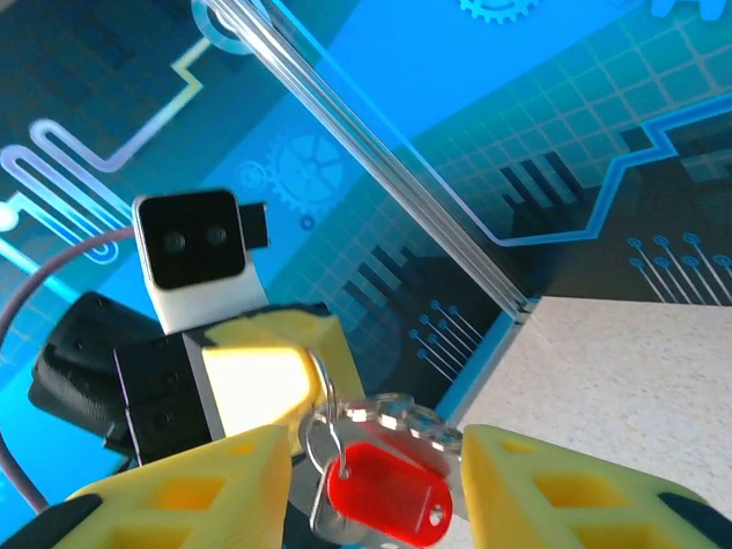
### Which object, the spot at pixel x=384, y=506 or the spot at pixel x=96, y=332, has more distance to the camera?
the spot at pixel x=96, y=332

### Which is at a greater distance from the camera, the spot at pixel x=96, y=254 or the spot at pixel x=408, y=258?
the spot at pixel x=408, y=258

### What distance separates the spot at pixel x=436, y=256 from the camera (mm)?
about 902 millimetres

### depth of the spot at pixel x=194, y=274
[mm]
about 200 millimetres

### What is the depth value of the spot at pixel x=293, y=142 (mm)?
about 792 millimetres

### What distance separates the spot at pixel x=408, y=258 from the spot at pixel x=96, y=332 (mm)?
about 680 millimetres

